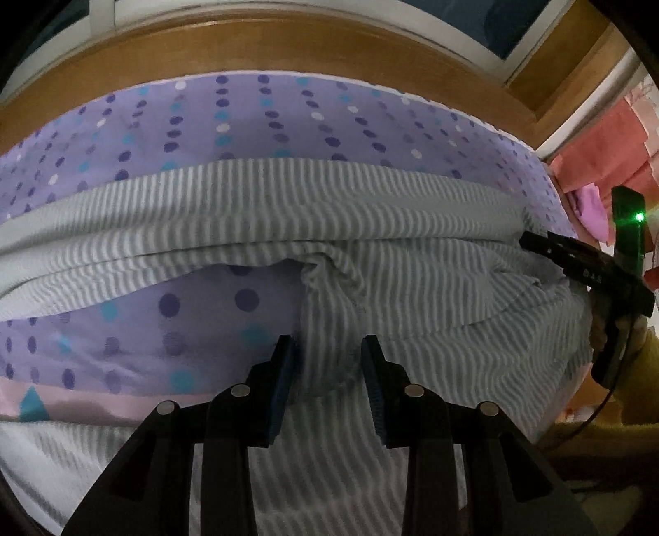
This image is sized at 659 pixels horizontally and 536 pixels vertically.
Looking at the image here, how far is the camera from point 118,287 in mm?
103

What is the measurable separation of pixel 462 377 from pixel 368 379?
2.93 inches

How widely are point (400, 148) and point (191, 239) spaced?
0.199 metres

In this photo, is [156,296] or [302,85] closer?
[156,296]

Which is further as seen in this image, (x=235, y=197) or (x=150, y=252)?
(x=235, y=197)

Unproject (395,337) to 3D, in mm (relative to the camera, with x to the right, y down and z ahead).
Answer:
(38, 33, 136)

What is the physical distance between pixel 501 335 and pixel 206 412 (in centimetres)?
18.4

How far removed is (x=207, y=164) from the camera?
0.421 ft

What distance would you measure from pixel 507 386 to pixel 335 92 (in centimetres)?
31.1

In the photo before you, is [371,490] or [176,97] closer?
[371,490]

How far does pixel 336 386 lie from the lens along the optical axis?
0.382 feet

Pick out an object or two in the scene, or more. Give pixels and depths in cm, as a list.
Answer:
- grey-and-white striped garment [309,215]: 12.7 cm

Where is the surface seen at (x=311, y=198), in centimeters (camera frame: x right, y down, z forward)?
(-1.0, -4.5, 13.9)

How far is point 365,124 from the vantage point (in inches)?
8.27

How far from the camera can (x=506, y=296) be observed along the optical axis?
0.162 metres

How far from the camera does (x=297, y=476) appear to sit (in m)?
0.093

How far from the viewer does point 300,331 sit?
12.5cm

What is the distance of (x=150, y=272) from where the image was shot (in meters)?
0.108
